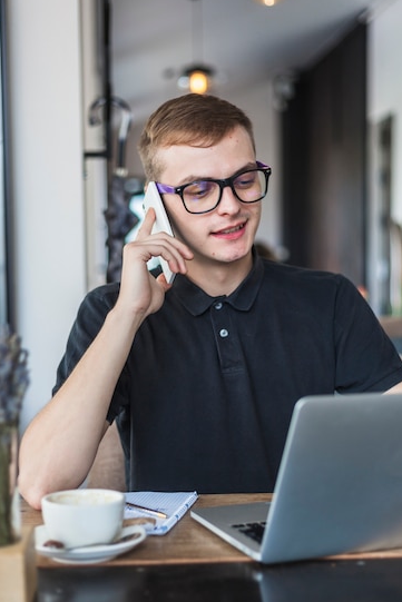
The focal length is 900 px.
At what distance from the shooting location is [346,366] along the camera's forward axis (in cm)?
179

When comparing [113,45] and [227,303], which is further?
[113,45]

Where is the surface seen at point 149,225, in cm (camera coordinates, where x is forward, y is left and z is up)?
(163, 9, 14)

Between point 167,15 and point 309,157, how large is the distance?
4.38m

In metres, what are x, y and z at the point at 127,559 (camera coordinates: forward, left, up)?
(1.10, 0.09, -0.32)

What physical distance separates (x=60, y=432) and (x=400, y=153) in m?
6.09

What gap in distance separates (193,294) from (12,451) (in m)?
0.84

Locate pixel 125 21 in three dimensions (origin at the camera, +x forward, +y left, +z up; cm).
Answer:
(723, 61, 224)

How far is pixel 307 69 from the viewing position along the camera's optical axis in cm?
1140

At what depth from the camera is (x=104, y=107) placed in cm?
296

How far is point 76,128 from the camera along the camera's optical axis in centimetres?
243

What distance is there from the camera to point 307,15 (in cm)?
823

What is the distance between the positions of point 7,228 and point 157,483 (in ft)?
3.37

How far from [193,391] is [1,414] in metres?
0.79

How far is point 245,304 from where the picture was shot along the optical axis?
1.77m

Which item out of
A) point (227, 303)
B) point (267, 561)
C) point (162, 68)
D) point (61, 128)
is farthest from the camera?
point (162, 68)

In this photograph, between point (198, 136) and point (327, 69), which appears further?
point (327, 69)

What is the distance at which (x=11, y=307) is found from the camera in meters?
2.47

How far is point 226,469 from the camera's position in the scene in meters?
1.68

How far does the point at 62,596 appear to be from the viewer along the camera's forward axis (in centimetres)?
98

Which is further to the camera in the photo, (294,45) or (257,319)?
(294,45)

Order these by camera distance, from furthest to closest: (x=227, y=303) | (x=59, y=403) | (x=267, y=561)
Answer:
(x=227, y=303), (x=59, y=403), (x=267, y=561)

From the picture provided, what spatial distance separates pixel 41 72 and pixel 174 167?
0.91 metres
